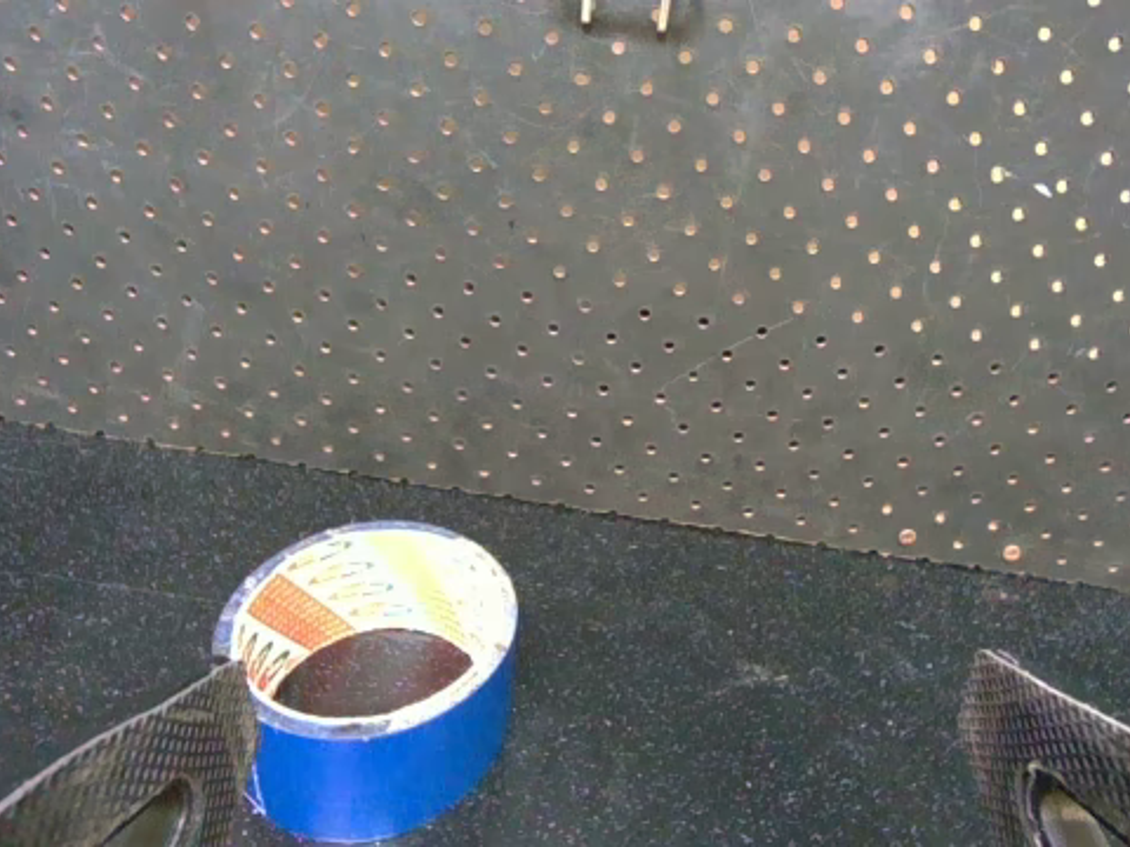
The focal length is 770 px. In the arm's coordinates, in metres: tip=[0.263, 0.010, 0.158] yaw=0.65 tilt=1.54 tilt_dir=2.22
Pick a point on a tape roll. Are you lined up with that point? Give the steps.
Tape roll: at (368, 678)
Spot straight below the gripper: below the image
Offset right in the image ≈ -0.071 m
Offset up in the image ≈ 0.123 m
Image right, in the arm's axes = (cos(yaw), sin(yaw)) = (cos(0.65), sin(0.65)) = (0.796, 0.605)
Image up, in the arm's axes = (-sin(yaw), cos(yaw)) = (-0.605, 0.796)
Move = offset right * image right + offset up * image up = -0.071 * (0.796, 0.605) + 0.123 * (-0.605, 0.796) = (-0.131, 0.055) m
New position = tip + move = (0.263, 0.010) + (-0.131, 0.055) = (0.132, 0.065) m
Distance to move = sqrt((-0.131)^2 + 0.055^2) = 0.142 m
Lined up (within 0.02 m)? 0.142 >= 0.02, so no
